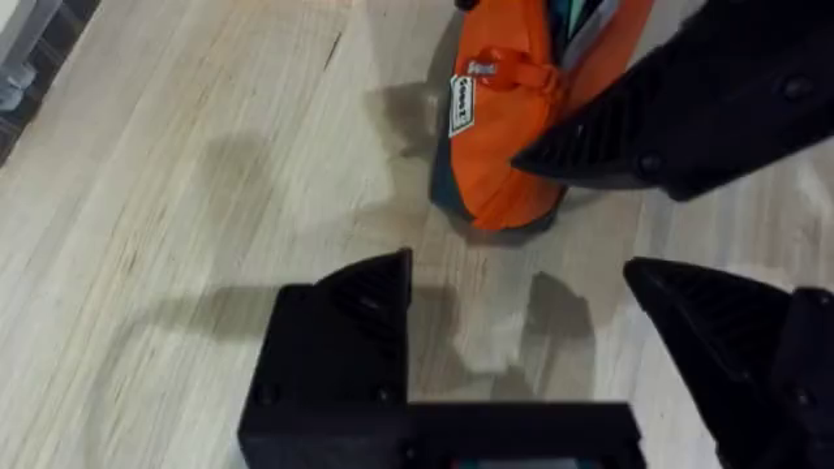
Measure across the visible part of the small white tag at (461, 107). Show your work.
Actual span ≈ 3.2 cm
Endpoints: (461, 131), (463, 76)
Span in the image = √((463 - 461)² + (131 - 76)²) = 55 px
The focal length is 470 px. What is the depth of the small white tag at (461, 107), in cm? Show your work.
Depth = focal length · actual span / span in the image = 470 · 3.2 / 55 = 27.3 cm
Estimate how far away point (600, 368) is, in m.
0.290
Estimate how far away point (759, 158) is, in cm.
12.4
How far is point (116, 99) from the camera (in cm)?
27.5
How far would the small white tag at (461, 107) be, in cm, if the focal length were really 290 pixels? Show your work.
Depth = focal length · actual span / span in the image = 290 · 3.2 / 55 = 16.9 cm
